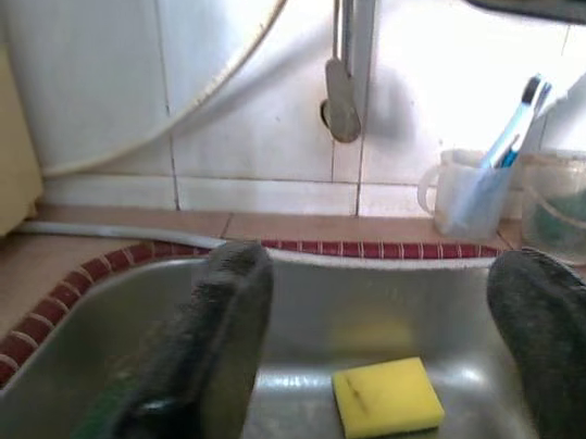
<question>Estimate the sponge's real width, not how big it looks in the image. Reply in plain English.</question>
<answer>About 6.8 cm.</answer>
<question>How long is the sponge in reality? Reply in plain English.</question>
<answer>I'd say 9.6 cm.</answer>
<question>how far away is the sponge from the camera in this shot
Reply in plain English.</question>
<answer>Roughly 41.6 cm from the viewpoint.</answer>
